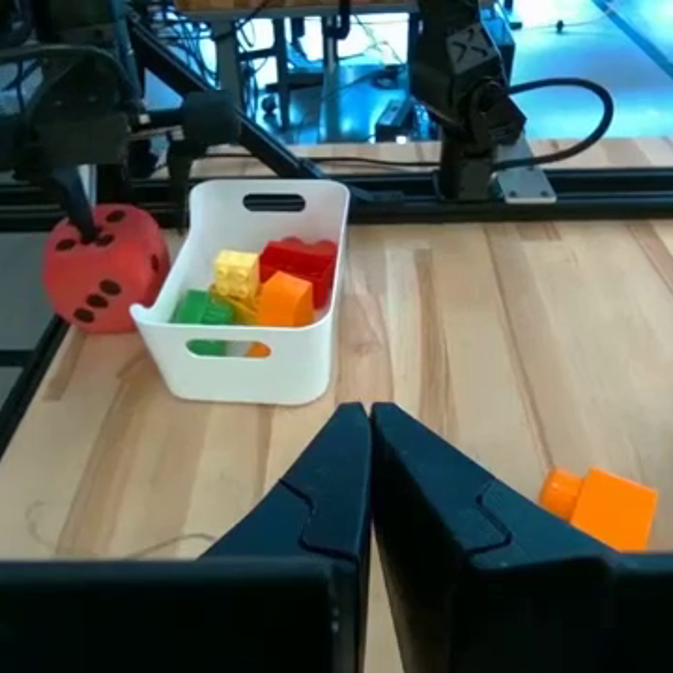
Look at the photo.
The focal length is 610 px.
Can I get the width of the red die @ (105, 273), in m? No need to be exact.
0.10 meters.
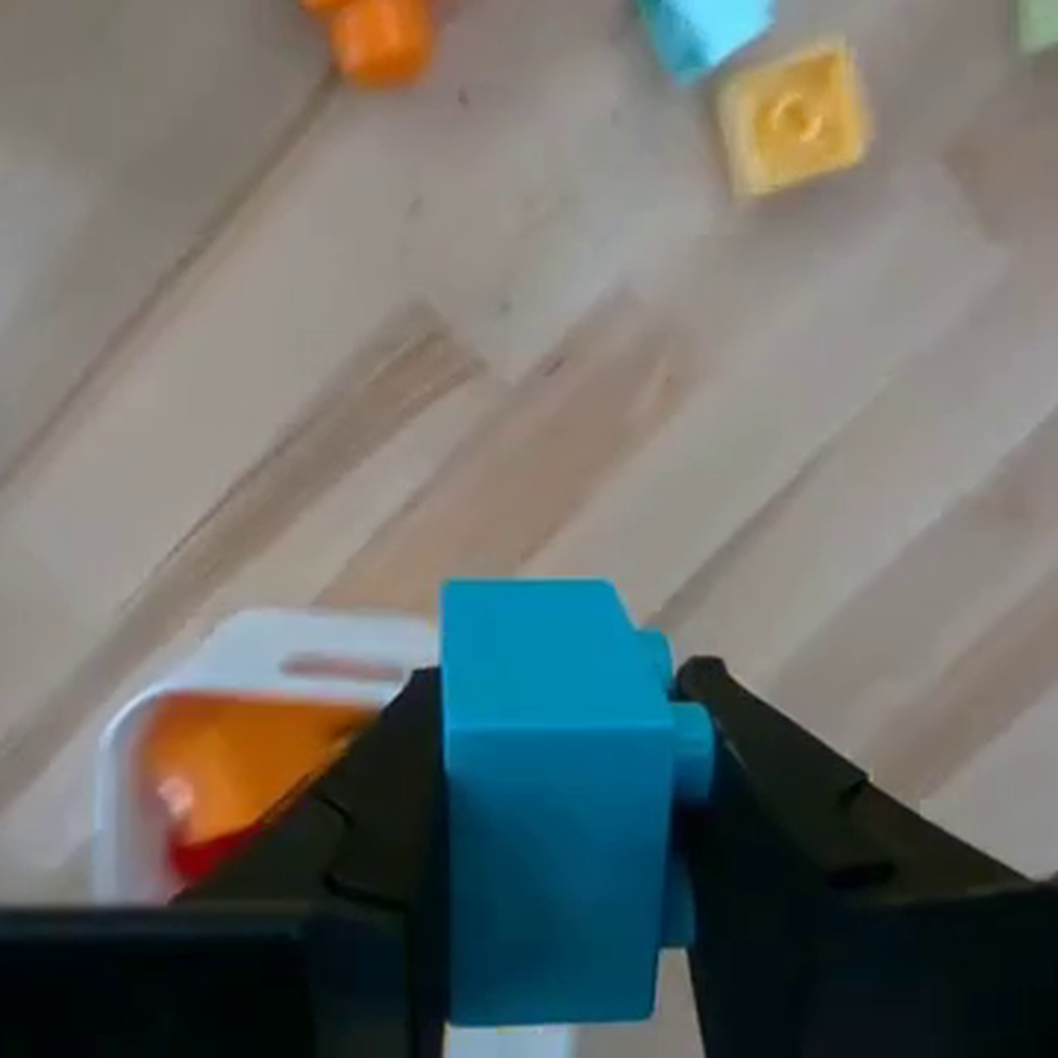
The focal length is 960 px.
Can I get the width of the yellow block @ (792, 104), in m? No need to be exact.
0.04 meters.
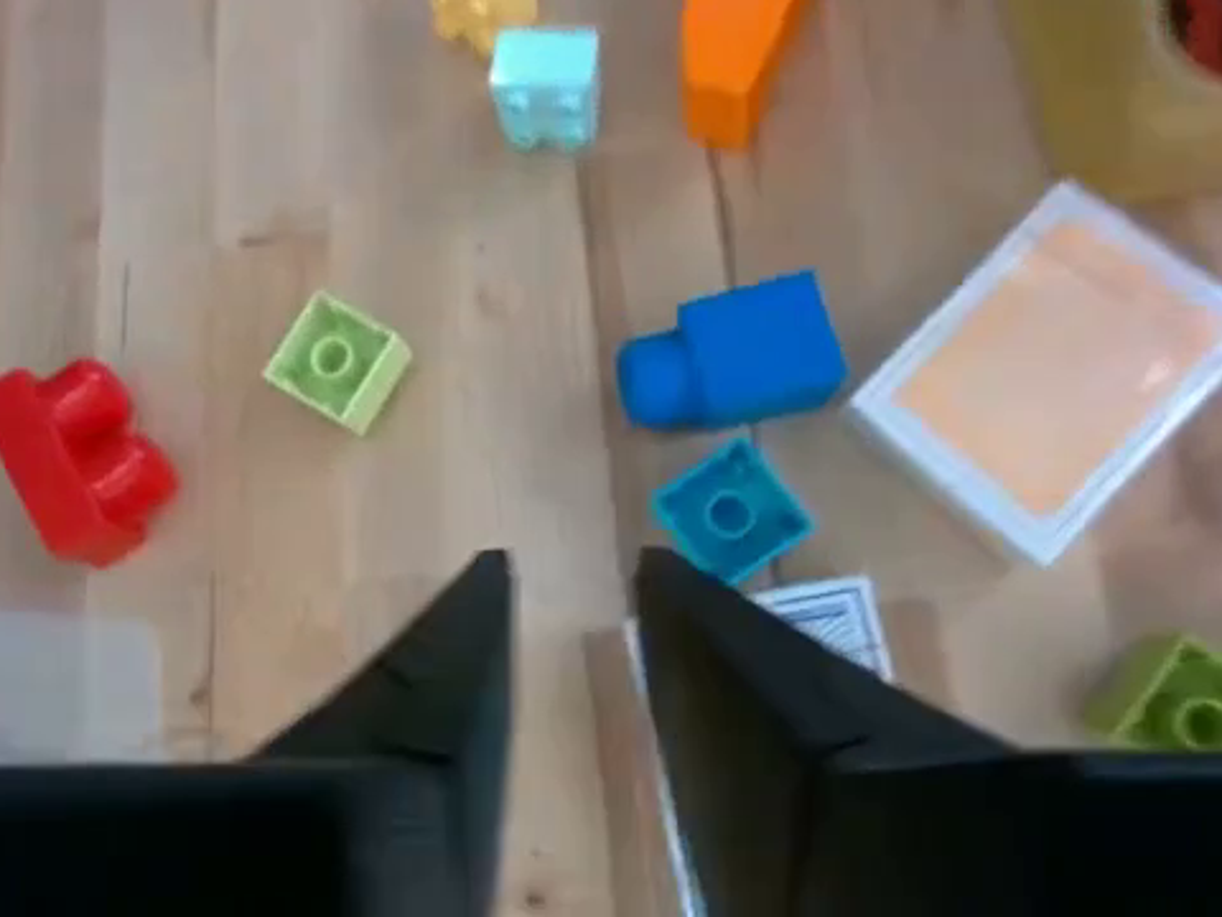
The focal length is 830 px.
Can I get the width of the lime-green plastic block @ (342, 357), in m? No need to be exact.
0.04 meters.
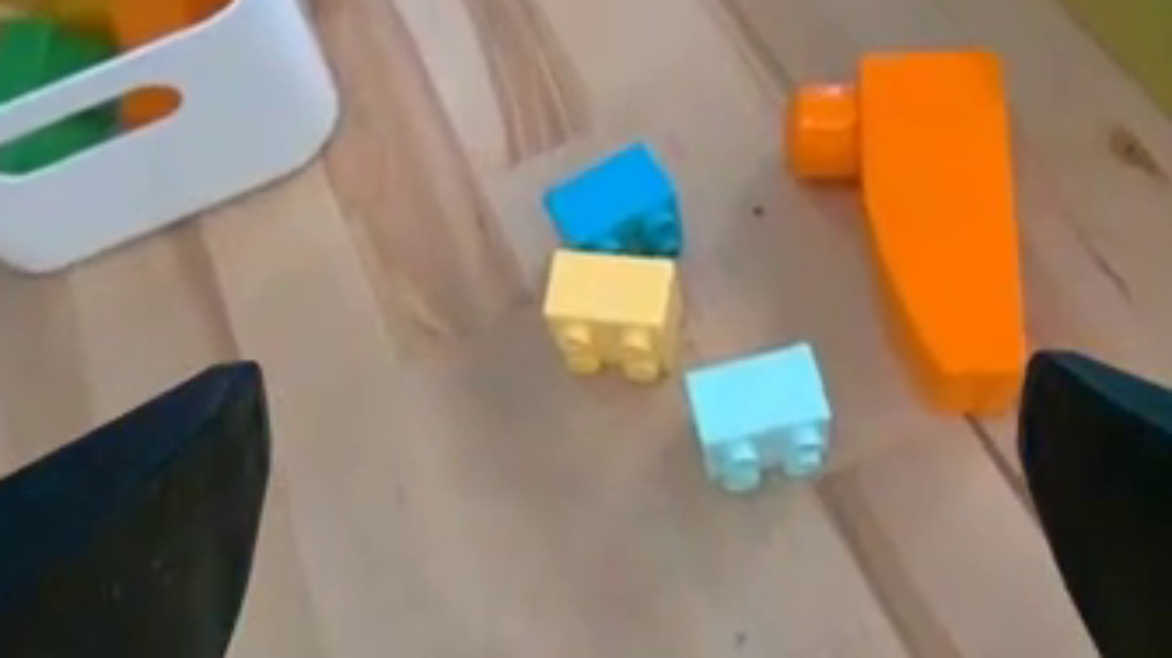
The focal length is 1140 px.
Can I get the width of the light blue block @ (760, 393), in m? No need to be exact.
0.03 meters.
